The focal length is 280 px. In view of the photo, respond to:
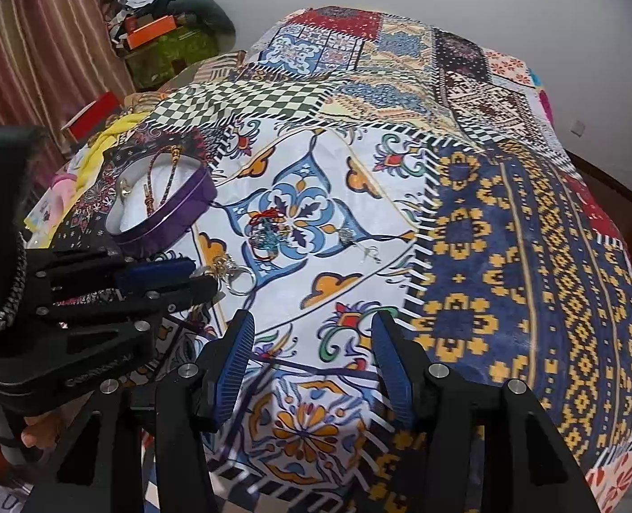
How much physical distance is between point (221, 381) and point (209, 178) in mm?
186

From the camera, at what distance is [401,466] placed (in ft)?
0.28

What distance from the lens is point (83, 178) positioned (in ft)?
1.30

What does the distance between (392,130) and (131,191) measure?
0.24 meters

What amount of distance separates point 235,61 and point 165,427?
1154 millimetres

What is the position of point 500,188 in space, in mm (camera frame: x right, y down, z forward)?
(134, -48, 164)

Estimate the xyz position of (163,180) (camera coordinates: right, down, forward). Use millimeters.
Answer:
(-131, -65, 205)

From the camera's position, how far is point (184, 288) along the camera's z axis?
0.14 meters

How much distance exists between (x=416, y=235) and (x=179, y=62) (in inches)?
53.10

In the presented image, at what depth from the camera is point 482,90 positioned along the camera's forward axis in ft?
1.43

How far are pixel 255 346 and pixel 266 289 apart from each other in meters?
0.04

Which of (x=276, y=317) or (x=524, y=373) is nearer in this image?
(x=524, y=373)

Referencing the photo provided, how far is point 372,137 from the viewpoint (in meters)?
0.22

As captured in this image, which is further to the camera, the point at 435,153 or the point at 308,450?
the point at 435,153

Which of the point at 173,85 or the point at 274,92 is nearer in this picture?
the point at 274,92

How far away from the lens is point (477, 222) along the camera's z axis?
0.509 feet

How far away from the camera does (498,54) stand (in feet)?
1.54

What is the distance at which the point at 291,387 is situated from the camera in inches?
5.07

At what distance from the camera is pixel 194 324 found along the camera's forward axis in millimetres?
163

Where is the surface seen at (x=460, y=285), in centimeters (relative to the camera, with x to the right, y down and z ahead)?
(7.8, 1.6, 13.4)

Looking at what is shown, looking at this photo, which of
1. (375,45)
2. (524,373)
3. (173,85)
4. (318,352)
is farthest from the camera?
(173,85)

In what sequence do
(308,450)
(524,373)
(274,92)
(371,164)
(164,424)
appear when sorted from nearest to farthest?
(164,424) → (524,373) → (308,450) → (371,164) → (274,92)

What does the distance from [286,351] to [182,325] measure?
7.2cm
